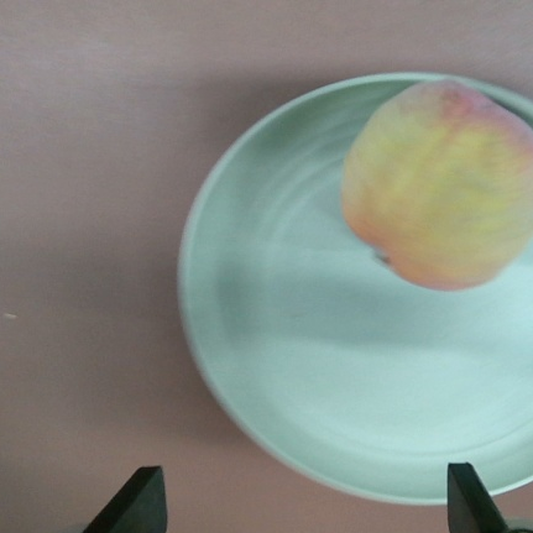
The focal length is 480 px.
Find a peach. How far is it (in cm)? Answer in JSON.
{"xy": [447, 183], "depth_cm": 17.7}
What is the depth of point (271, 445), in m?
0.284
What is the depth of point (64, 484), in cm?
37.8
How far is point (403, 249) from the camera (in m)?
0.195
